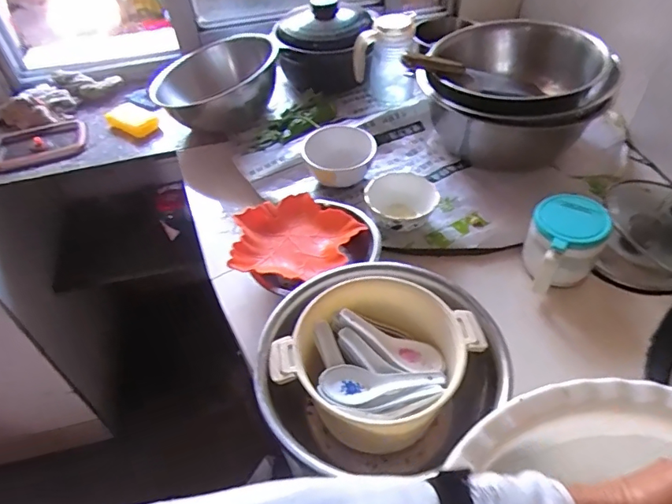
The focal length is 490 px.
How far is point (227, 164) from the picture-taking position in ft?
3.535

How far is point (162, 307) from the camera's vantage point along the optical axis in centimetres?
127.6

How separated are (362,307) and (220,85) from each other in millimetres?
764

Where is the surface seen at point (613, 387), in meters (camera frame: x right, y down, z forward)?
(0.253, 0.123, 0.445)

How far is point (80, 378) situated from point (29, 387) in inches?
4.58

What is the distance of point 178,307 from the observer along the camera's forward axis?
1292 mm

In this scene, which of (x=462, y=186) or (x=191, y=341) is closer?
(x=462, y=186)

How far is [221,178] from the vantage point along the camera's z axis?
111.0cm

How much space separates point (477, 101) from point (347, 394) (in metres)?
0.540

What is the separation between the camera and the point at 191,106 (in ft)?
3.242

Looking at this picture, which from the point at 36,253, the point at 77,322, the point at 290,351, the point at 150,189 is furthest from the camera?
the point at 150,189

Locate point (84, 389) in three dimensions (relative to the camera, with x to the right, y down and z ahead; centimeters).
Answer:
(-62.8, 34.3, 121.7)

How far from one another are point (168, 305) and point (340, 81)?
28.35 inches

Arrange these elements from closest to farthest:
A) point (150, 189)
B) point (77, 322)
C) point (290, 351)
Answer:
point (290, 351) < point (77, 322) < point (150, 189)

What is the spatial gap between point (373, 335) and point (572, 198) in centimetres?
35.5

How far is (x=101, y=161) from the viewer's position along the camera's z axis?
103.3cm

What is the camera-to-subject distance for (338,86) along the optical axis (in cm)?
116.4

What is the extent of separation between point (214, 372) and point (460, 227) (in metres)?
0.849

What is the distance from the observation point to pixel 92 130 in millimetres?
1124

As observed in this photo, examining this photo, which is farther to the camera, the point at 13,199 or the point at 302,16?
the point at 302,16

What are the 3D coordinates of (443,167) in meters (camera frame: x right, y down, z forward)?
(0.196, -0.155, 0.892)

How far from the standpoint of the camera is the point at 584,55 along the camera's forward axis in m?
0.797
